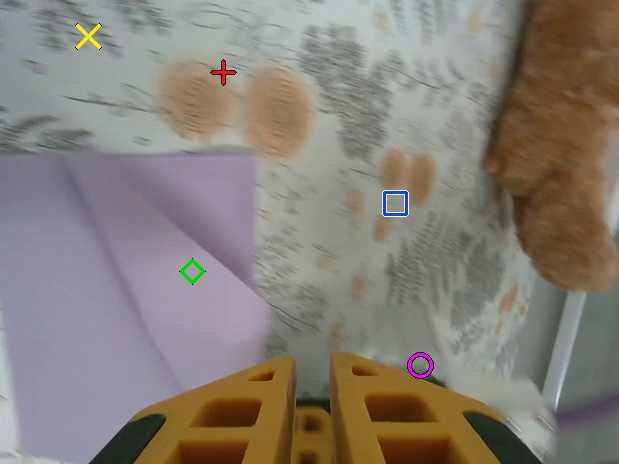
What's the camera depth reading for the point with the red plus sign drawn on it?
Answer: 15.2 centimeters
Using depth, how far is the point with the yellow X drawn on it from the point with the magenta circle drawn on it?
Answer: 15.4 centimeters
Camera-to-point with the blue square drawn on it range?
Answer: 26.5 centimeters
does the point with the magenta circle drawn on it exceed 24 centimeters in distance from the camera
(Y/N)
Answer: N
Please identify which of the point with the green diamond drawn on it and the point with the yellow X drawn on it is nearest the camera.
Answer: the point with the yellow X drawn on it
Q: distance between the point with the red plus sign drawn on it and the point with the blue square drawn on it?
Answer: 15.4 centimeters
